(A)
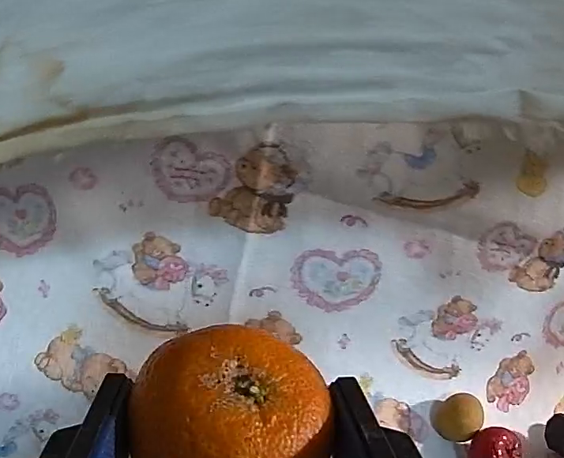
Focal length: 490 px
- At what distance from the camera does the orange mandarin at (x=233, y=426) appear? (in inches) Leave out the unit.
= 3.5
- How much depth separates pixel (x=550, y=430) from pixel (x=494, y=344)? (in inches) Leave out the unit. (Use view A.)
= 1.7
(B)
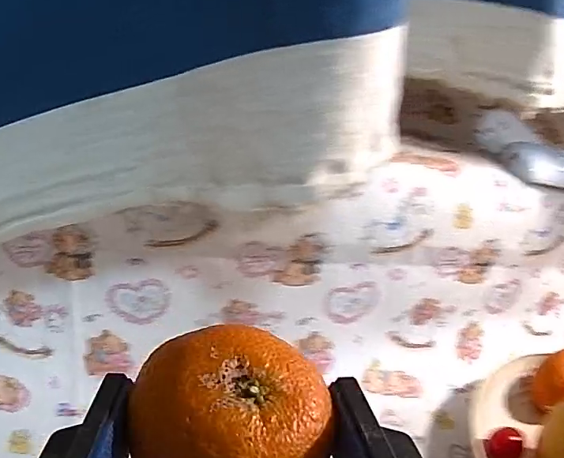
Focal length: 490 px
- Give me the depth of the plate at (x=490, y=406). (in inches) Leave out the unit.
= 11.4
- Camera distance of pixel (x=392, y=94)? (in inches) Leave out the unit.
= 6.1
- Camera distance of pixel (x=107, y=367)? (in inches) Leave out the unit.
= 10.8
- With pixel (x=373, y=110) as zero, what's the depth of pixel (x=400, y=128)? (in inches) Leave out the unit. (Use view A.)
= 2.5
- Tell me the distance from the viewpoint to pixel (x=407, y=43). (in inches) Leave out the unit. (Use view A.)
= 3.6
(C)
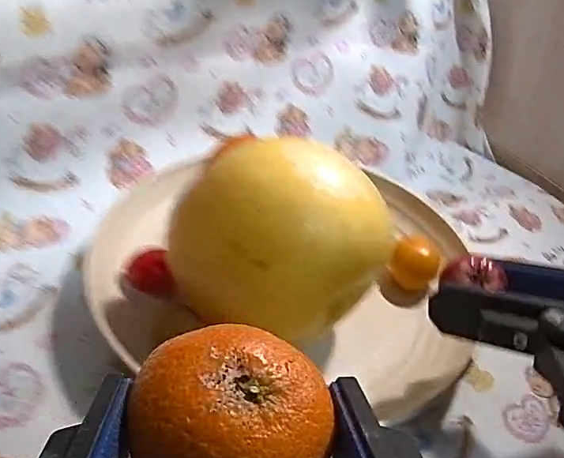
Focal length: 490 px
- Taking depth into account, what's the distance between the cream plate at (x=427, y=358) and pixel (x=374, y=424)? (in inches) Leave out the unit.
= 5.1
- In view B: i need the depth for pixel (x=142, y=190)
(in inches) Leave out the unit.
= 6.7
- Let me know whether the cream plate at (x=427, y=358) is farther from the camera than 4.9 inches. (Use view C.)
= yes
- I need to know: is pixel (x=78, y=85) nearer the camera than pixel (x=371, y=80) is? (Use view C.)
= yes
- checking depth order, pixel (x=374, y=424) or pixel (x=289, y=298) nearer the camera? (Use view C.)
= pixel (x=374, y=424)
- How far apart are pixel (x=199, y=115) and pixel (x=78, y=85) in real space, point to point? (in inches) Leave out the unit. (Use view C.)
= 3.5
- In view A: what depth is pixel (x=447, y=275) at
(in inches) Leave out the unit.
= 7.7
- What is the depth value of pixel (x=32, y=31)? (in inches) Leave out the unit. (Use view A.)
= 3.4
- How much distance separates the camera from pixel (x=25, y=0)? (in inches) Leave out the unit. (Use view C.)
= 8.1
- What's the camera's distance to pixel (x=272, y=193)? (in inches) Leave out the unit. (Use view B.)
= 5.7
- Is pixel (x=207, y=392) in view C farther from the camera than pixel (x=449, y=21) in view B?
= no
